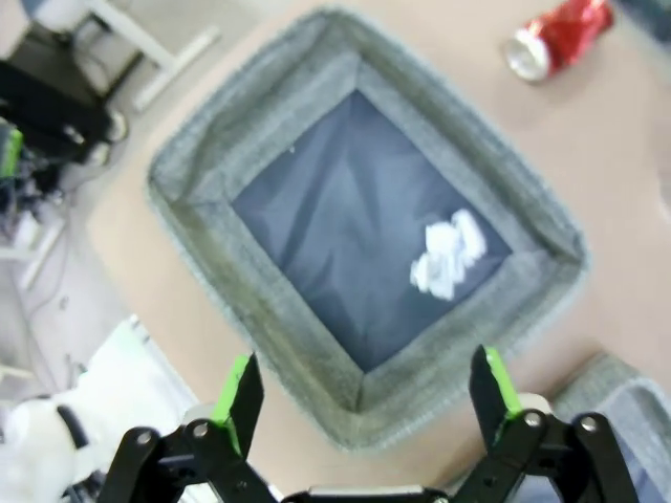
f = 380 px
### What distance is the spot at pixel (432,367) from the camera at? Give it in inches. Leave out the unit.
11.7

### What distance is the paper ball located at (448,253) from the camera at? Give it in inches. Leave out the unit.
12.0

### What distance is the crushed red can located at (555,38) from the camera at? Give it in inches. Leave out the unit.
10.2

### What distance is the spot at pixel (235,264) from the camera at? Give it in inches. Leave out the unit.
13.4

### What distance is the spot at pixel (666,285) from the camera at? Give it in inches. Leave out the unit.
10.4

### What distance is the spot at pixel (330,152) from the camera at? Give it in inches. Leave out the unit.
13.2

